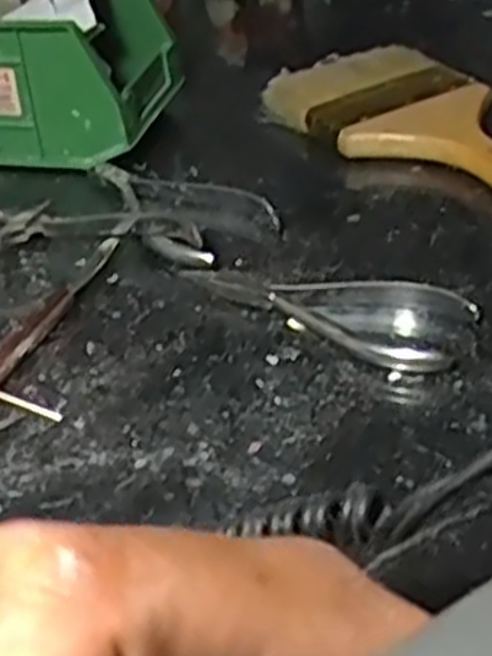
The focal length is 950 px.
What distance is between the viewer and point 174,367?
0.38 meters

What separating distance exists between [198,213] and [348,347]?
0.468ft

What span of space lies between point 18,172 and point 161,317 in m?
0.18

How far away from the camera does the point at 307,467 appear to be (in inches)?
13.03

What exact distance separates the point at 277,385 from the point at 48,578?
0.877 ft

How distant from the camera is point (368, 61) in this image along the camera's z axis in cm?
56.2

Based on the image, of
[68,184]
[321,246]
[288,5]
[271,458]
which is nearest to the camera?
[271,458]

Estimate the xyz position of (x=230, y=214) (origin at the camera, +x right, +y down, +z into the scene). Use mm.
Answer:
(-8, -57, 476)

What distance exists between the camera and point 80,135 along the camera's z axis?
1.682 ft

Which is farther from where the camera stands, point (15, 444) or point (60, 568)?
point (15, 444)

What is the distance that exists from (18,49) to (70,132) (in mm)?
53

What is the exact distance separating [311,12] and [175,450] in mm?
536

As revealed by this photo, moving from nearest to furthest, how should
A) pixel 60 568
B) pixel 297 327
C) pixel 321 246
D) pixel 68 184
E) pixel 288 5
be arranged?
pixel 60 568 → pixel 297 327 → pixel 321 246 → pixel 68 184 → pixel 288 5

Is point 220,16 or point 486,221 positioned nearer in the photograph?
point 486,221

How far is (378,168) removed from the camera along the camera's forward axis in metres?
0.50

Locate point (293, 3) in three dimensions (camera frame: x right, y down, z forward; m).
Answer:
(0.040, -0.271, 0.774)

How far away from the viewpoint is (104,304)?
41.7 centimetres

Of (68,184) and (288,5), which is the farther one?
(288,5)

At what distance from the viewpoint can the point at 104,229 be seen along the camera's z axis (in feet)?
1.51

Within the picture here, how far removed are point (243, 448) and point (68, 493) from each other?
0.06 meters

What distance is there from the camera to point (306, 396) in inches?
14.12

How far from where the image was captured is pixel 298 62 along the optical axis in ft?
2.57

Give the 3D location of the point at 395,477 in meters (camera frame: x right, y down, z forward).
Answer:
(0.050, 0.050, 0.326)
